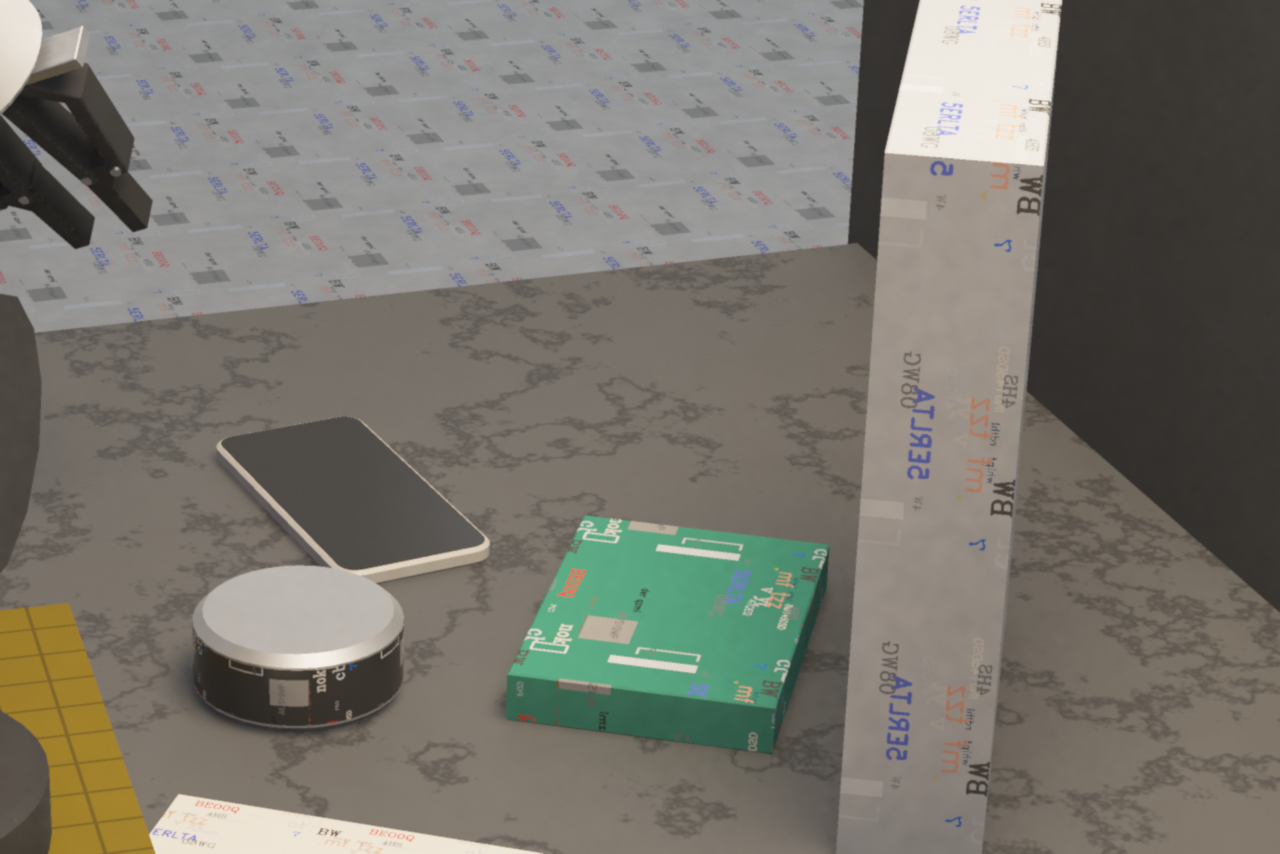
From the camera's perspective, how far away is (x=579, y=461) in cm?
162.5

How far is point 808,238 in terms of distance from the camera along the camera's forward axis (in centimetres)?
419.1

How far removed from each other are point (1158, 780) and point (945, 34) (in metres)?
0.31

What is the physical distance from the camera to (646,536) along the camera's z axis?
1.51m

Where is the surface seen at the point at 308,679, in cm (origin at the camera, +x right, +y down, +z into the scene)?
(-13.0, 9.9, 137.2)

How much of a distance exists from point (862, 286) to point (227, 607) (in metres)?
0.54

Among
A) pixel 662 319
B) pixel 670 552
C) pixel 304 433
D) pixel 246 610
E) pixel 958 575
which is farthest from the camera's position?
pixel 662 319

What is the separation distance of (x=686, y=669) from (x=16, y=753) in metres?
0.27

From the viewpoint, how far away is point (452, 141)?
445.3 centimetres

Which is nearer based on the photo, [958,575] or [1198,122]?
[958,575]

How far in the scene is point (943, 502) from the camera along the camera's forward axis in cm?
125.0

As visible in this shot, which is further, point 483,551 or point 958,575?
point 483,551

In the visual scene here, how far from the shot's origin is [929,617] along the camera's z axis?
49.97 inches

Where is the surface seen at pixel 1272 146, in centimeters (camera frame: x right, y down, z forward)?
(26.7, -11.8, 147.1)

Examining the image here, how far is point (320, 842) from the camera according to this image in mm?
1311

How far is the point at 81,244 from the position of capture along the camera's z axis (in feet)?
4.96

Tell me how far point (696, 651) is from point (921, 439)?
0.682ft
